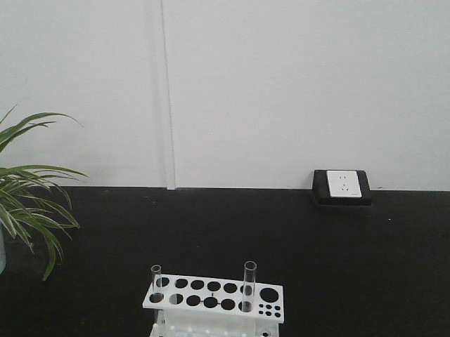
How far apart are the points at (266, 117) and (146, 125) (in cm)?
34.3
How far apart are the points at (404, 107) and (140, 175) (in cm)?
78.5
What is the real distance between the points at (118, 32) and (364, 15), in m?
0.62
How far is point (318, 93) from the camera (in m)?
0.94
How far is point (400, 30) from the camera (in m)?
0.87
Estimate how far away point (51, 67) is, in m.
0.94
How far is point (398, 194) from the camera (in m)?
1.04
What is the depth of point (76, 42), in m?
0.91
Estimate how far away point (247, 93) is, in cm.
94.4
